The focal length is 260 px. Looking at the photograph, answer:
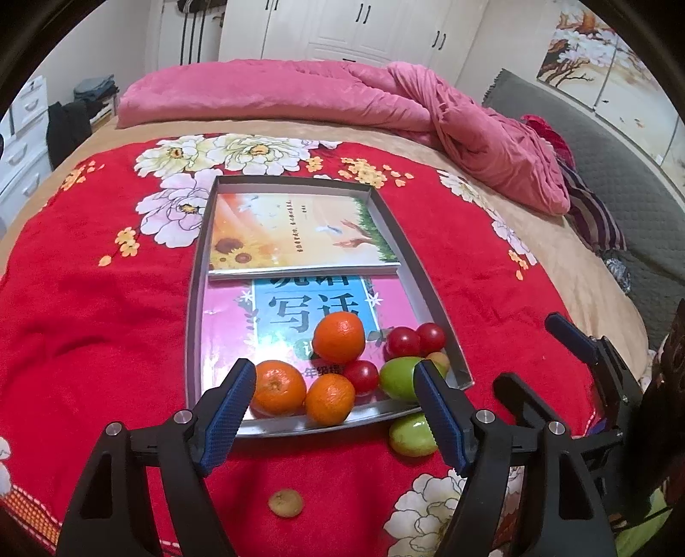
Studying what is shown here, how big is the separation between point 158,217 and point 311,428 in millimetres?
285

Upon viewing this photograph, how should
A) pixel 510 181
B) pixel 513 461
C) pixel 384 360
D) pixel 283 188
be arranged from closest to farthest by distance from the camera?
pixel 513 461 → pixel 384 360 → pixel 283 188 → pixel 510 181

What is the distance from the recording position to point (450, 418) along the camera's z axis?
7.5cm

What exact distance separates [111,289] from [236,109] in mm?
541

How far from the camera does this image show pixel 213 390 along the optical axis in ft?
0.285

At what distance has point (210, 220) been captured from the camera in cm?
26.4

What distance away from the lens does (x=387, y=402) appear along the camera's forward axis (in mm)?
204

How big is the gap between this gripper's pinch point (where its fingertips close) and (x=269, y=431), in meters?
0.085

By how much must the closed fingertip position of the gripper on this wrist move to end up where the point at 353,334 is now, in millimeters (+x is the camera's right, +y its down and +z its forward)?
(12, -4, 65)

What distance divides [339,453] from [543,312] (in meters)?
0.365

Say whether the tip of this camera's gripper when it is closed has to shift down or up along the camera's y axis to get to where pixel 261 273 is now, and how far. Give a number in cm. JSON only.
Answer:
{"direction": "up", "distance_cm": 5.4}

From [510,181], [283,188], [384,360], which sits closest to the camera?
[384,360]

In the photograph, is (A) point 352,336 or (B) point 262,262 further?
(B) point 262,262

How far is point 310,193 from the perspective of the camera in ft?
1.132

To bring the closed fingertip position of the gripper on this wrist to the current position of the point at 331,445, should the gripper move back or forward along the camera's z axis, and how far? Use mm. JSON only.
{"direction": "forward", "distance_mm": 46}

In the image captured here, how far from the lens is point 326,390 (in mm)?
166

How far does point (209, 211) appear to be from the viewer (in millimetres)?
265

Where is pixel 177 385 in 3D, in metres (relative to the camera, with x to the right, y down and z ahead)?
(-0.126, 0.072, 0.171)

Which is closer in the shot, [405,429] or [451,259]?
[405,429]

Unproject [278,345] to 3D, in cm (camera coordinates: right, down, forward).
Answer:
(-4.9, 4.3, 21.4)

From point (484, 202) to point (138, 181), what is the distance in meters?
0.652

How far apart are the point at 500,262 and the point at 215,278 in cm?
39.8

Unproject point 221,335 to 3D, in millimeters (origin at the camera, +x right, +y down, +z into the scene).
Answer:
(-98, 35, 206)

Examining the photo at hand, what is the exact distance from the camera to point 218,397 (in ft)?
0.274

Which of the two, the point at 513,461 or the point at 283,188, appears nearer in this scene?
the point at 513,461

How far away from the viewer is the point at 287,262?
0.257m

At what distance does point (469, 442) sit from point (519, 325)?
31.6 cm
